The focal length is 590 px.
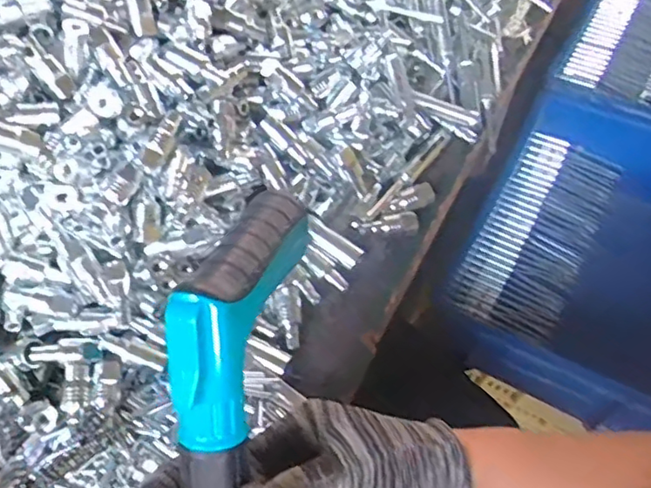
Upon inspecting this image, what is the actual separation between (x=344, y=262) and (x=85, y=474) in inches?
10.49

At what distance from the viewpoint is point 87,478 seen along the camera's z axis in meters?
0.41

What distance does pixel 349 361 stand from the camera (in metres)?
0.50

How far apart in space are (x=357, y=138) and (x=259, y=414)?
0.851 feet

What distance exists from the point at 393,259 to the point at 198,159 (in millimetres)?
194

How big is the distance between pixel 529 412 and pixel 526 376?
0.30 meters

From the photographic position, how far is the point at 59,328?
441 mm

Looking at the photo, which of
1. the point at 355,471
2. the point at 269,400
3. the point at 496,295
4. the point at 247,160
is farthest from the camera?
the point at 496,295

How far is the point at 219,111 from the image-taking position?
0.48 meters

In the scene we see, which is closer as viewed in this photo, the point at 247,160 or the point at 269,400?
the point at 269,400

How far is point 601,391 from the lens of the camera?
2.154 feet

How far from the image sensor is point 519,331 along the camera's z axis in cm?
80.2

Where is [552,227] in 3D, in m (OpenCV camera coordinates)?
(0.328, -0.025, 0.889)

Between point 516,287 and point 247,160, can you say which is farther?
point 516,287

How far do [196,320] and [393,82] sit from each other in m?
0.39

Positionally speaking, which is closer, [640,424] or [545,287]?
[640,424]

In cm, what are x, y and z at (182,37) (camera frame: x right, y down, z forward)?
(-12.6, -18.1, 50.1)

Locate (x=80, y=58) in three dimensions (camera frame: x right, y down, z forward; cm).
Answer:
(-19.6, -14.8, 45.1)

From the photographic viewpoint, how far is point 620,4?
1014 millimetres

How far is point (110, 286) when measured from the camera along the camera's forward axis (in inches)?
17.19

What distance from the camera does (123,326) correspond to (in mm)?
441

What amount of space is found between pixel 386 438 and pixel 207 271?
0.14 meters

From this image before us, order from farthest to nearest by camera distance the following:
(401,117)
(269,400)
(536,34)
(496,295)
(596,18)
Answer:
(596,18) > (496,295) > (536,34) > (401,117) > (269,400)
